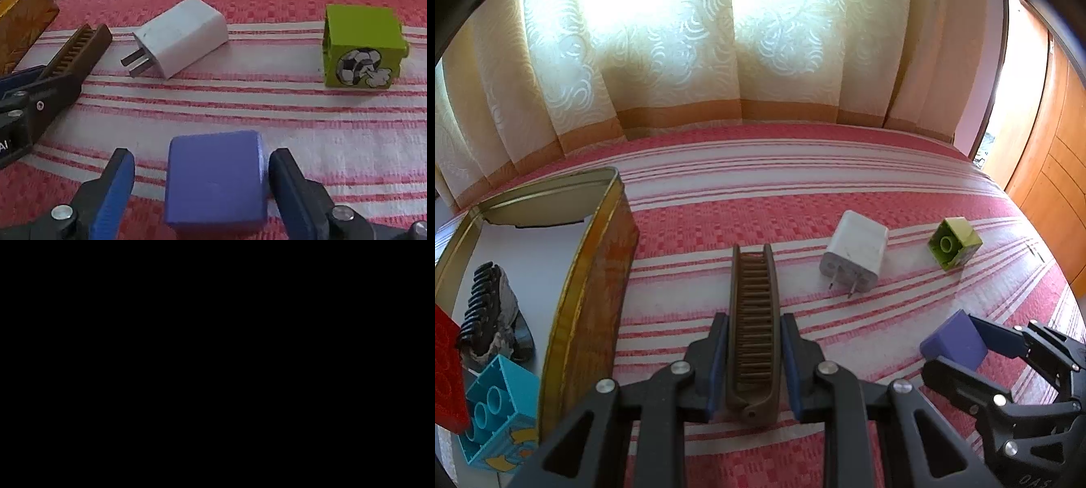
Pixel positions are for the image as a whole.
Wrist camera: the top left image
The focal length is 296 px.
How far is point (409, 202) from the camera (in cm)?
9.6
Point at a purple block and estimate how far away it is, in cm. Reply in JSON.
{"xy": [216, 185], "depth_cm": 10.4}
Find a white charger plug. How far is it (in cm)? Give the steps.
Location: (182, 35)
Edges: (126, 69), (219, 12)
Size in the image = √((219 - 126)² + (69 - 12)²) = 109 px
Actual size ≈ 6.5 cm
Depth = focal length × actual size / size in the image = 296 × 6.5 / 109 = 17.7 cm
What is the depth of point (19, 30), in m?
0.219
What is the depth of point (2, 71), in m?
0.207
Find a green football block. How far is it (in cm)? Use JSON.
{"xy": [361, 40], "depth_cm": 12.1}
